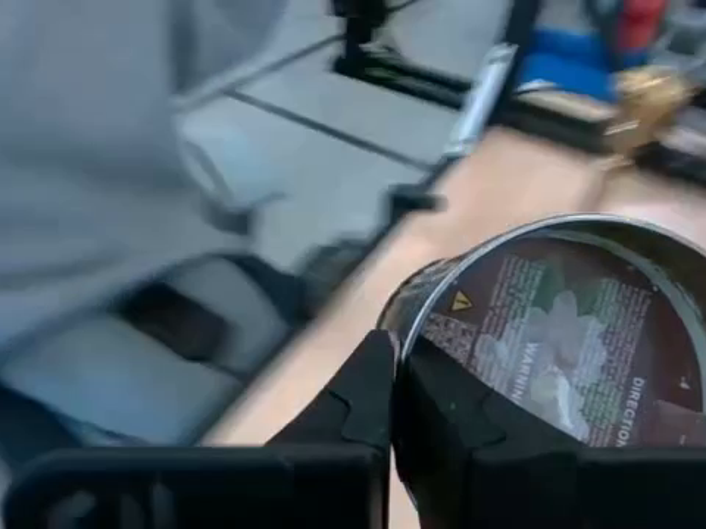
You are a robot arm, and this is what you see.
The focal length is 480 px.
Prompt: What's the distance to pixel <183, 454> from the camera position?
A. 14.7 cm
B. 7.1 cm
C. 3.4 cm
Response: C

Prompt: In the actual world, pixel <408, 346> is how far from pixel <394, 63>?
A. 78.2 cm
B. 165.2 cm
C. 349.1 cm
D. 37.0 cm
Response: A

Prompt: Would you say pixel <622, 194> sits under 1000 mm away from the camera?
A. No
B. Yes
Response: B

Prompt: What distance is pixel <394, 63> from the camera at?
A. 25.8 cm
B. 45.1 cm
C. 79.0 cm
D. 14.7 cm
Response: C

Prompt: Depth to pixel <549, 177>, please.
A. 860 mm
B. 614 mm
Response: B

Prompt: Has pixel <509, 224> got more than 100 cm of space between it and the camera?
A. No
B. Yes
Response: A

